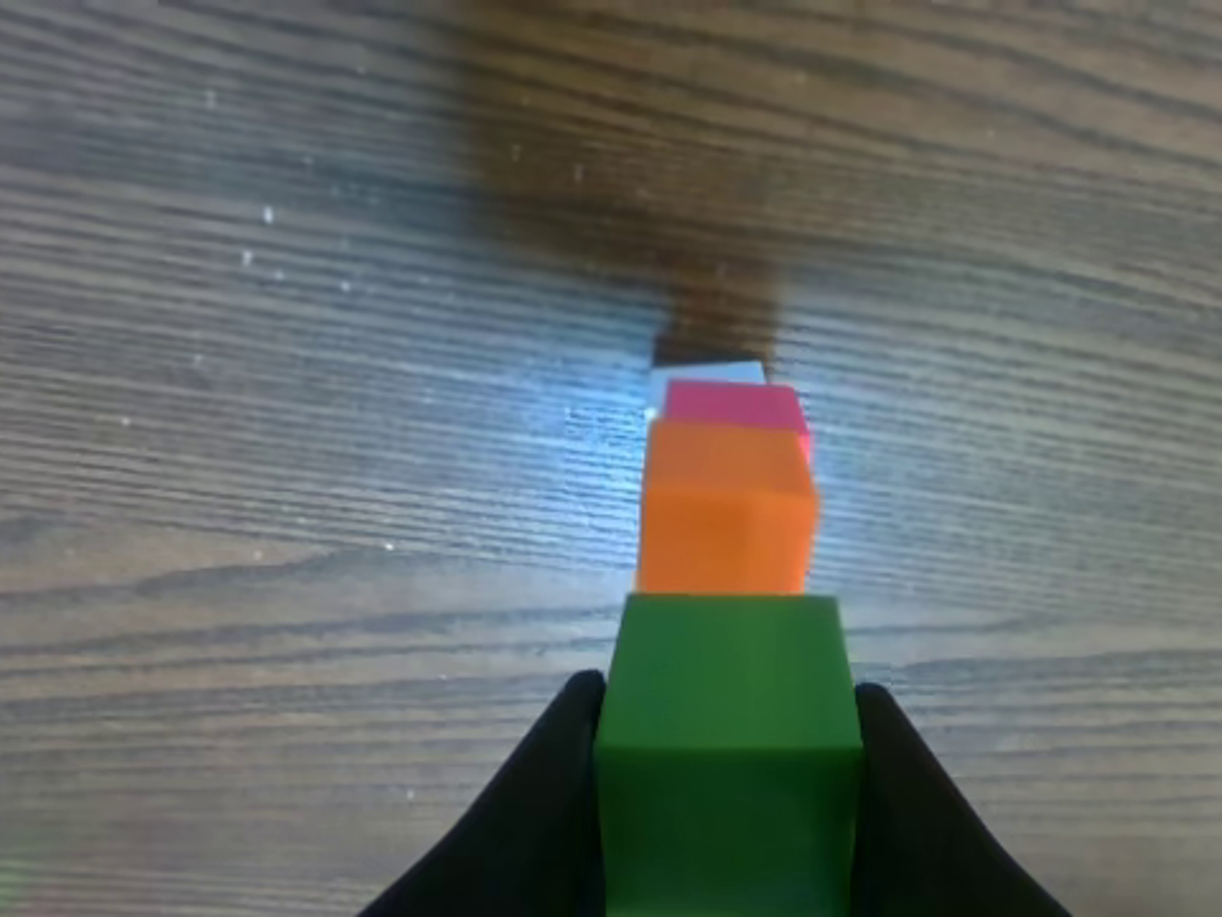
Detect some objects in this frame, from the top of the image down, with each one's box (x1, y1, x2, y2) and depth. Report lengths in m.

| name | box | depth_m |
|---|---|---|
| light blue block | [647, 362, 766, 420] | 0.188 |
| pink block | [662, 380, 812, 458] | 0.151 |
| orange block | [636, 418, 820, 596] | 0.125 |

